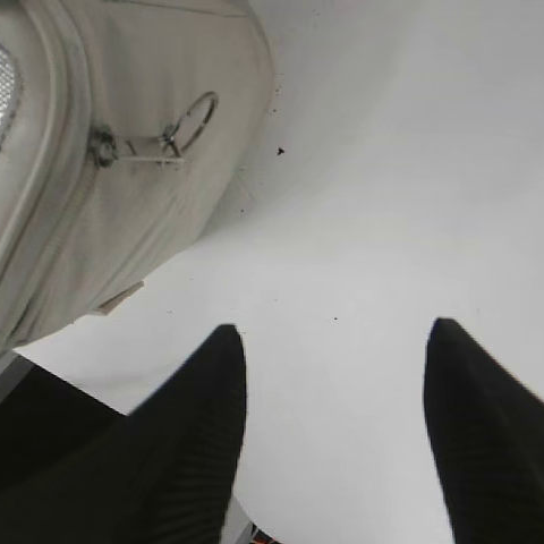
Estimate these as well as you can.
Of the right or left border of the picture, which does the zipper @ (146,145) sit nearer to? left
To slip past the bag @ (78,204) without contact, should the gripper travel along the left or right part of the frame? right
